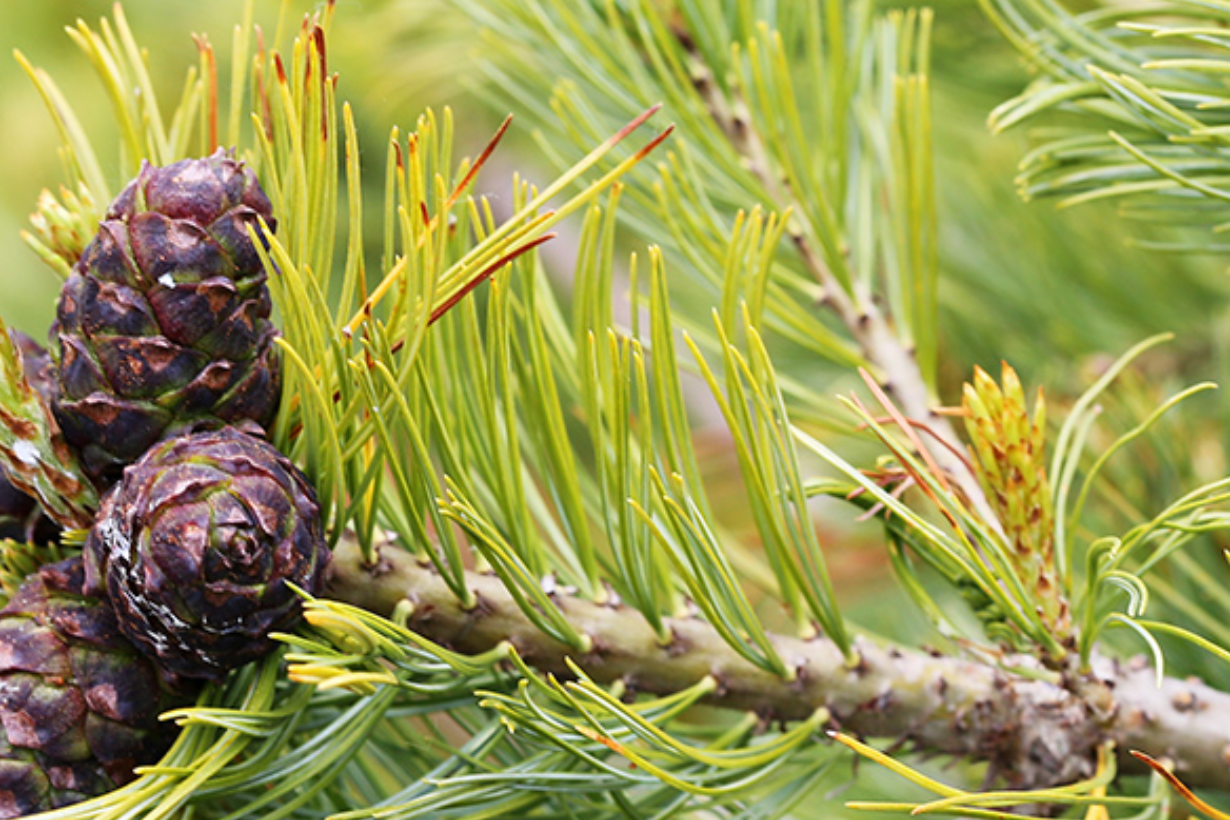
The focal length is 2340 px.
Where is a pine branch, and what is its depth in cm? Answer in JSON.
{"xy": [1033, 730], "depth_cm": 39.0}
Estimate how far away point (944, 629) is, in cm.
39.9
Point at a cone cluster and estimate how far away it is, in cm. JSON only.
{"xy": [156, 515], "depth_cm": 34.2}
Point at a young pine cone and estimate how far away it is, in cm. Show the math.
Pixel: (169, 315)
Opposite edges: (106, 485), (226, 150)
Apparent span = sqrt((226 - 106)**2 + (485 - 150)**2) = 356 px
Real span ~ 5.4 cm
Distance from the camera = focal length * real span / apparent span = 2340 * 5.4 / 356 = 35.5 cm
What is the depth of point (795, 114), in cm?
45.2
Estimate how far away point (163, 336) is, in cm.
35.7
